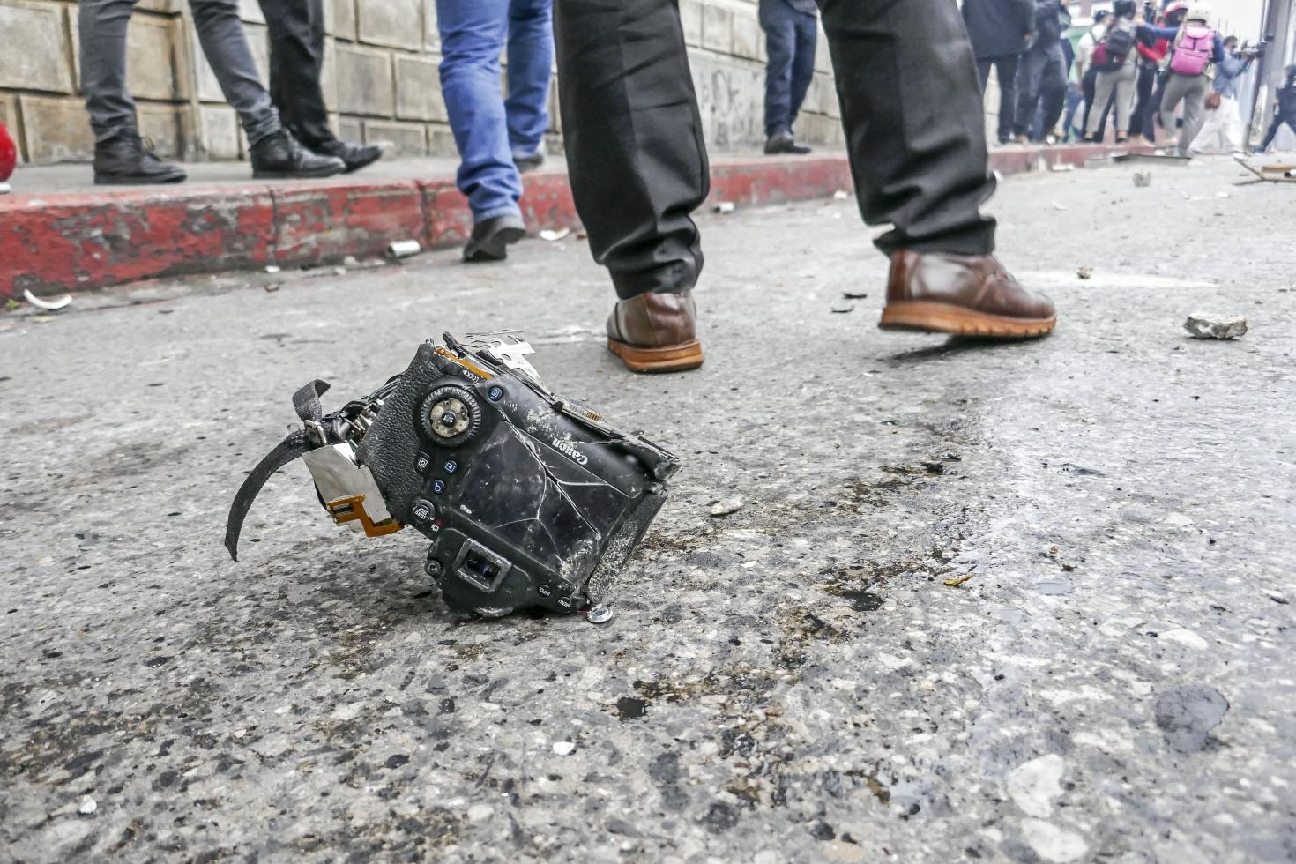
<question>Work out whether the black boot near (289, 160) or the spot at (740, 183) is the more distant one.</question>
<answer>That would be the spot at (740, 183).</answer>
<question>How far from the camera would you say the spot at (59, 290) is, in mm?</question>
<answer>Roughly 3735 millimeters from the viewpoint.</answer>
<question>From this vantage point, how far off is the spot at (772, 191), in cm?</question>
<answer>655.7 centimeters, roughly.</answer>
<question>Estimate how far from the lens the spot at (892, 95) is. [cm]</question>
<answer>The depth is 271.7 centimeters.</answer>
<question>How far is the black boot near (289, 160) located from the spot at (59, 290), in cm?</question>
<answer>Somewhere around 112.1 centimeters.</answer>
